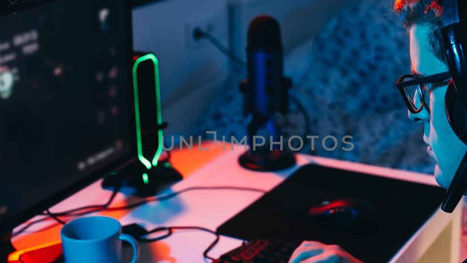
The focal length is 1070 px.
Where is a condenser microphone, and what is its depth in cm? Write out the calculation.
Position in the image: (265, 95)
Edges: (264, 15), (267, 170)
Span in pixels = √((267 − 264)² + (170 − 15)²) = 155 px
Actual span ≈ 26.0 cm
Distance = focal length × actual span ÷ span in pixels = 1070 × 26.0 ÷ 155 = 179.5 cm
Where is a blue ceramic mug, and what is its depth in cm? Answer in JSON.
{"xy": [95, 252], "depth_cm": 138.2}
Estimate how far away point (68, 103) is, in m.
1.467
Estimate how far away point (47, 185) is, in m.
1.457
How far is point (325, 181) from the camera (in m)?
1.738
